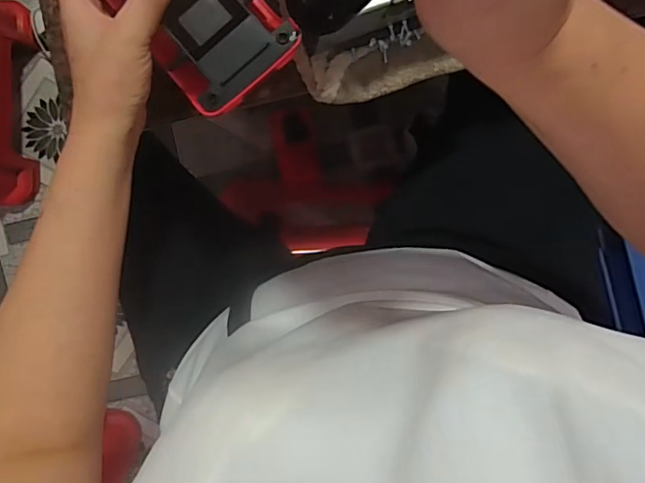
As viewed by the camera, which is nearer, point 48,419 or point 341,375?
point 341,375

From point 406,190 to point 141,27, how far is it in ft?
1.282

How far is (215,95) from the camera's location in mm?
304

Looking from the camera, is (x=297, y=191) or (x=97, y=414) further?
(x=297, y=191)

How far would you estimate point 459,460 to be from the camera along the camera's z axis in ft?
0.594

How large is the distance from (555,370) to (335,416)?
0.076m

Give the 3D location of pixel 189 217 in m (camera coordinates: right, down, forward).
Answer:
(-0.144, -0.026, 0.541)

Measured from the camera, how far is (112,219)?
317 millimetres

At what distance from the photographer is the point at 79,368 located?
11.99 inches

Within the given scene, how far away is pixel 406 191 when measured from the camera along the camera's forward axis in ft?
2.012

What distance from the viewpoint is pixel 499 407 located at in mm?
190

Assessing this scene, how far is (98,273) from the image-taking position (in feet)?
1.031

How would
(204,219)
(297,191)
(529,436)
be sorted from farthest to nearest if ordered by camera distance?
1. (297,191)
2. (204,219)
3. (529,436)

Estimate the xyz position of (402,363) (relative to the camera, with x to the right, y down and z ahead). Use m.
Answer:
(0.029, 0.046, 0.214)

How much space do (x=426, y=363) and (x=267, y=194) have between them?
0.733 m

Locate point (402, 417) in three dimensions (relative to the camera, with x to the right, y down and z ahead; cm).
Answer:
(2.5, 5.9, 19.3)

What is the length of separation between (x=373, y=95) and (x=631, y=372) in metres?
0.256

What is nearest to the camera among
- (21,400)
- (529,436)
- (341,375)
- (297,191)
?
(529,436)

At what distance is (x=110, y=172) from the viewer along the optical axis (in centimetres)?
30.4

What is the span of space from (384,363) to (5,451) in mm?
213

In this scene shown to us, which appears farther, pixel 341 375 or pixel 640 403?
pixel 341 375

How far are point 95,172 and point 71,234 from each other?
0.133 ft

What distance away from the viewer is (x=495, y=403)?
0.191m
